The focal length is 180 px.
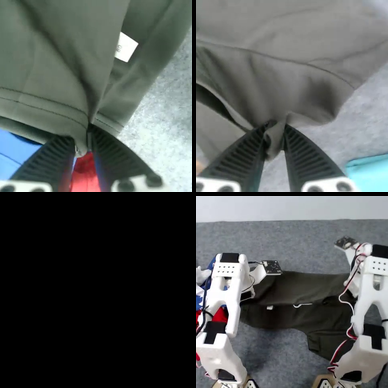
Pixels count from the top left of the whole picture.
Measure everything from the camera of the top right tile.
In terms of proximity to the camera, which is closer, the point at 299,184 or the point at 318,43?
the point at 299,184

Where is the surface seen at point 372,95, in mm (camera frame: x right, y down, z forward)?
(92, -1, 210)

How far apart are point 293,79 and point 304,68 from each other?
15mm

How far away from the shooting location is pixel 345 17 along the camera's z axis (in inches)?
6.68

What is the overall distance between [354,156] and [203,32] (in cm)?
23.5

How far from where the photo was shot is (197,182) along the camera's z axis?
0.07 meters

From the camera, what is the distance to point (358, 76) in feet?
0.62

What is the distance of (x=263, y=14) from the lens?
168mm

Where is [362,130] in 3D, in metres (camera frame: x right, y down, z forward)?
(0.089, 0.043, 0.230)

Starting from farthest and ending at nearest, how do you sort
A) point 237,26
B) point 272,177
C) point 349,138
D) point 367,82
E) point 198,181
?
point 272,177
point 349,138
point 367,82
point 237,26
point 198,181

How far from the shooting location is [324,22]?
6.74 inches

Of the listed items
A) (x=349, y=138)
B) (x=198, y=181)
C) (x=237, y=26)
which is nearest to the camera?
(x=198, y=181)

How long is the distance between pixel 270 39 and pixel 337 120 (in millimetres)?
125

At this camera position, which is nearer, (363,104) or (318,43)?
(318,43)

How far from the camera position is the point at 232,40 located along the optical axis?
175mm

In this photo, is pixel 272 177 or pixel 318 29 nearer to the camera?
pixel 318 29

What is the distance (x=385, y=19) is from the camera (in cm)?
17.6

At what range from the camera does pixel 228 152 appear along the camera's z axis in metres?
0.09

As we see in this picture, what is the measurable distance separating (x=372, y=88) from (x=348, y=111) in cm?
3.8

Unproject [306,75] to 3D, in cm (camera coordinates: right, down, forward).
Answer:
(1.5, -2.1, 18.6)

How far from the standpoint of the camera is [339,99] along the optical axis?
195mm

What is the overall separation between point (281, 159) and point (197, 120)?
12.0 centimetres

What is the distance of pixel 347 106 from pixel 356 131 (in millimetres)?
39
